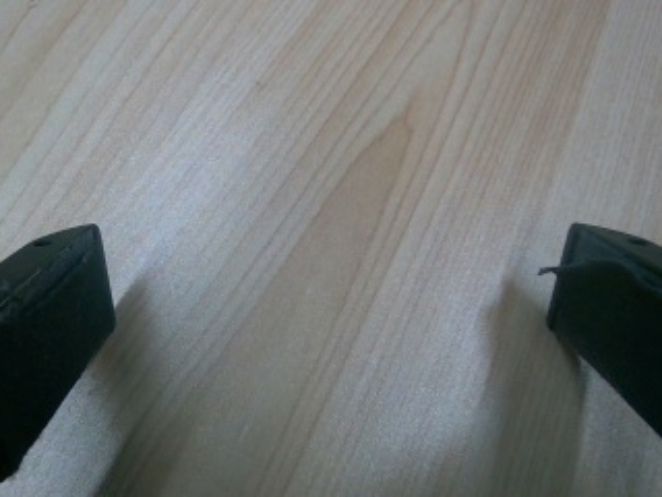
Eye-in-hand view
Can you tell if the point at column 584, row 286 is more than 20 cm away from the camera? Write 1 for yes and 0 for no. 0
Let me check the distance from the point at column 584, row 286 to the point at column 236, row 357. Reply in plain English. Straight-line distance, the point at column 584, row 286 to the point at column 236, row 357: 6.6 cm.
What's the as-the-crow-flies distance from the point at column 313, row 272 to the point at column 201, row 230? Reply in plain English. The distance from the point at column 313, row 272 to the point at column 201, row 230 is 2.7 cm.
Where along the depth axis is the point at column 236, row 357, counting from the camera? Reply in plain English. Seen from the camera, the point at column 236, row 357 lies at a depth of 9.1 cm.
